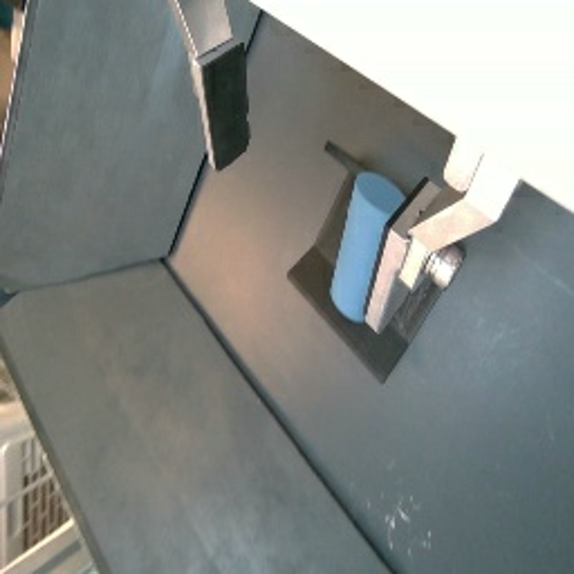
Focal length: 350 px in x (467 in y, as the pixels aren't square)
Prompt: From the camera's point of view, how much farther is the point at (x=86, y=95) than the point at (x=393, y=61) in centimeters? Roughly is fine. Don't use digits.
Response: thirty-one centimetres

Prompt: how far the point at (x=200, y=451) from the point at (x=436, y=241)
In centimeters, please. Roughly is fine. Don't use digits.
Response: thirty-four centimetres

Prompt: Tell me the distance from the viewpoint to the point at (x=436, y=241). In centimeters, please. Roughly is fine. Don't use digits.
Response: eleven centimetres

Prompt: Estimate depth: the point at (x=164, y=202). In centimeters, please. Roughly is fine. Don't use digits.
Response: forty-five centimetres

Prompt: Is the point at (x=200, y=451) in excess of 20 centimetres from the lens? Answer yes or no.
Response: yes

Prompt: Can you tell how far the point at (x=375, y=525) is from the camera in centimeters? Roughly is fine. Don't use digits.
Response: thirty-five centimetres

Prompt: Tell me if the point at (x=362, y=373) is beyond 21 centimetres from the camera. Answer yes or no.
Response: yes

